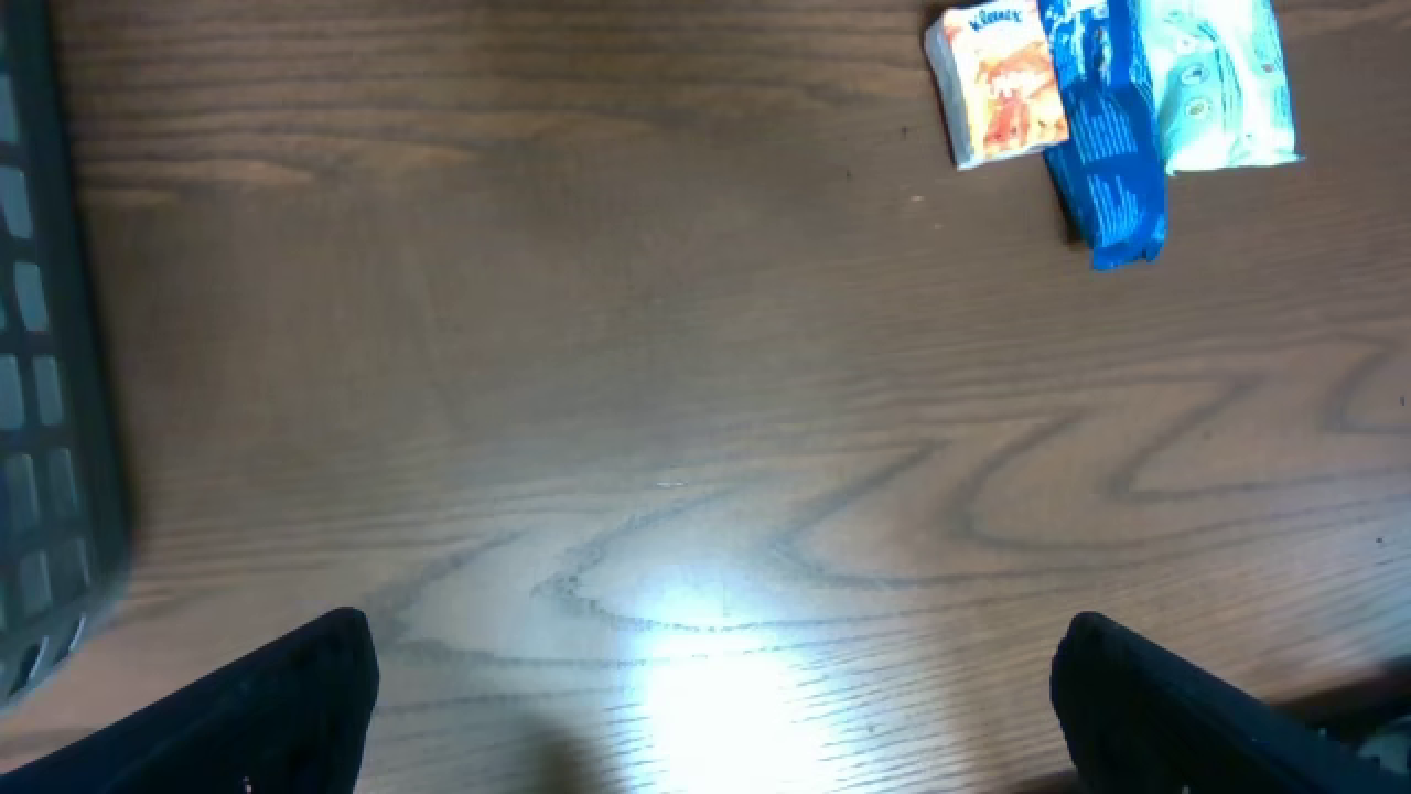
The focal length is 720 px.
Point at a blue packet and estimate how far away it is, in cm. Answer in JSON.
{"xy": [1105, 166], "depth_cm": 36.4}
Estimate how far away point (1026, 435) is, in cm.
39.1
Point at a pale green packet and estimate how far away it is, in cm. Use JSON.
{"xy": [1222, 98], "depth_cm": 37.3}
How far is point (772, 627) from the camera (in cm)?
37.3
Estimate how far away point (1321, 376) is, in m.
0.42
